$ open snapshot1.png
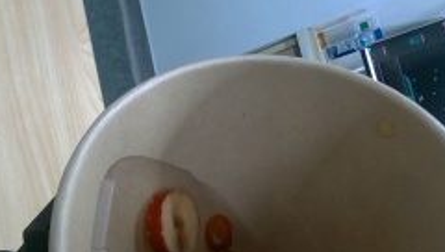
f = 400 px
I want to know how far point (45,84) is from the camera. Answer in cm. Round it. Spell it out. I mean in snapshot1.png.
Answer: Forty-two centimetres.
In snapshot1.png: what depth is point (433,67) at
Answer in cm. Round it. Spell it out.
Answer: One hundred sixty-eight centimetres.
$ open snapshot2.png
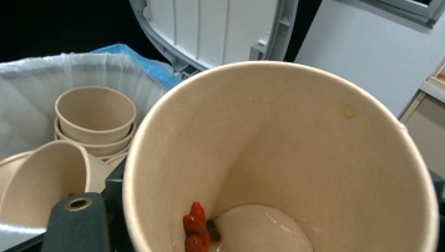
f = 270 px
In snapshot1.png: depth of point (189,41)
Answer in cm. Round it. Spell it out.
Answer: One hundred sixty-five centimetres.
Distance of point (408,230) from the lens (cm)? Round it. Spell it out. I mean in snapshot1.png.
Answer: Eight centimetres.
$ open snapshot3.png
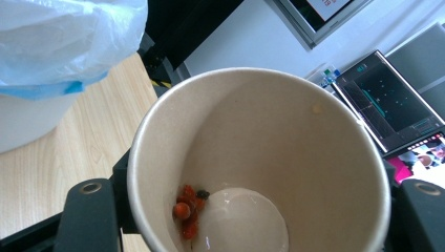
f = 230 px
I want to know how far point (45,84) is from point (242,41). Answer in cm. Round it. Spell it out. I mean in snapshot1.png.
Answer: One hundred twenty centimetres.
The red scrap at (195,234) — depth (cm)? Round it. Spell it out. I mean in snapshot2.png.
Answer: Eleven centimetres.
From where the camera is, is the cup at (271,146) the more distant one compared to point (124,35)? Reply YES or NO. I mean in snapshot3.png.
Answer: NO.
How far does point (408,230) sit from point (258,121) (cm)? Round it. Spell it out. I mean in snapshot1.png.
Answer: Four centimetres.
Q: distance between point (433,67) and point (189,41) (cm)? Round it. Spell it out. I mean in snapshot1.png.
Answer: One hundred centimetres.
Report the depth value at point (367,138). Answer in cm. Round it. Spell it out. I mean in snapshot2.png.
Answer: Eight centimetres.
